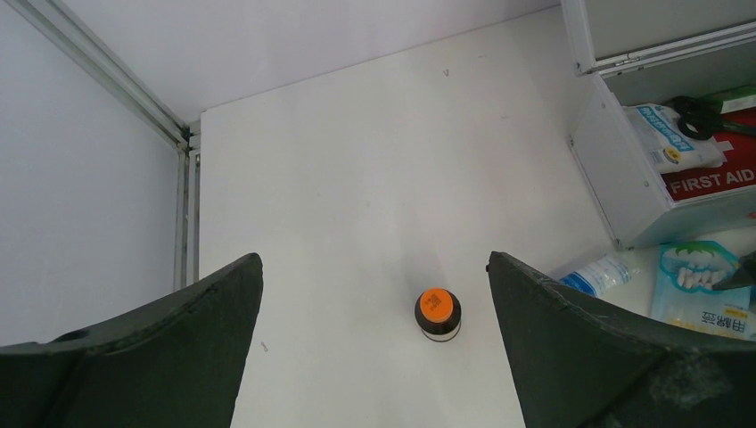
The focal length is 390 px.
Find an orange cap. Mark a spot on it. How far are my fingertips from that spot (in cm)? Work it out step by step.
Where the fingertips would meet: pixel (375, 262), depth ≈ 14.9 cm
Orange cap: pixel (437, 305), depth ≈ 33.7 cm
Ahead = object depth - fingertip depth = 33.7 - 14.9 = 18.8 cm
Right of the fingertips ≈ 5.1 cm
Down from the fingertips ≈ 6.0 cm
Total distance = sqrt(ahead^2 + right^2 + down^2) = sqrt(18.8^2 + 5.1^2 + 6.0^2) = 20.4 cm
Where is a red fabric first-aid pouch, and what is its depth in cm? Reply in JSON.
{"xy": [691, 183], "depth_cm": 39.9}
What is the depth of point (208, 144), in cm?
59.6
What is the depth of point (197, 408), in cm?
9.5
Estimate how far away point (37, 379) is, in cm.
5.2
